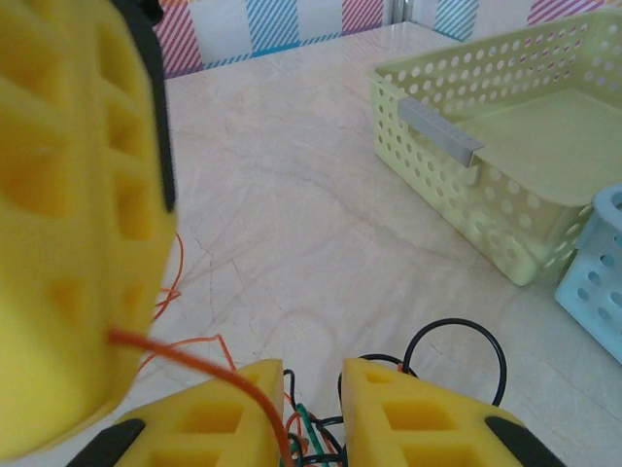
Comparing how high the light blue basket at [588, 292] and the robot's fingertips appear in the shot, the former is higher.
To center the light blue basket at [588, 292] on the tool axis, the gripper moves 158 mm to the right and 52 mm down.
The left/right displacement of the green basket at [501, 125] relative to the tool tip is 200 mm to the right.
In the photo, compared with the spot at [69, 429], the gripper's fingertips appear higher.
